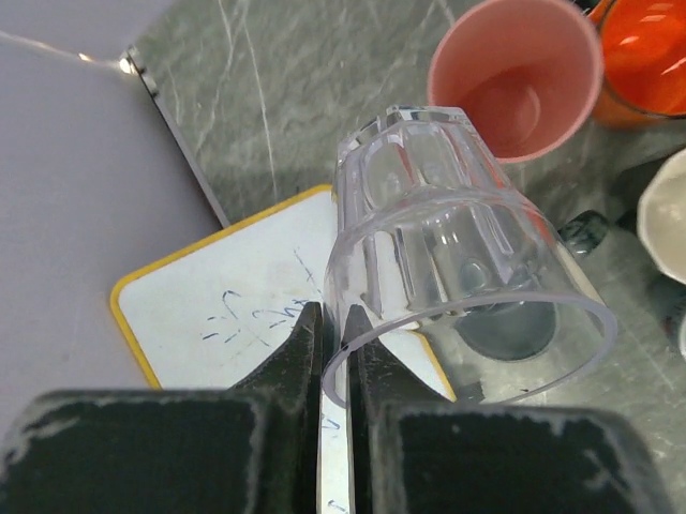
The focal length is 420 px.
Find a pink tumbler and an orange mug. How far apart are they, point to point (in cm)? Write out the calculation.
Pink tumbler: at (487, 75), depth ≈ 32.3 cm
Orange mug: at (641, 31), depth ≈ 29.2 cm
Difference across the image ≈ 9.9 cm
Depth difference = 32.3 - 29.2 = 3.1 cm
Total distance = √(difference across the image² + depth difference²) = √(9.9² + 3.1²) = 10.4 cm
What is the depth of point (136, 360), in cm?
32.2
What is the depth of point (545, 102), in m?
0.315
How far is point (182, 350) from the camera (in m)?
0.328
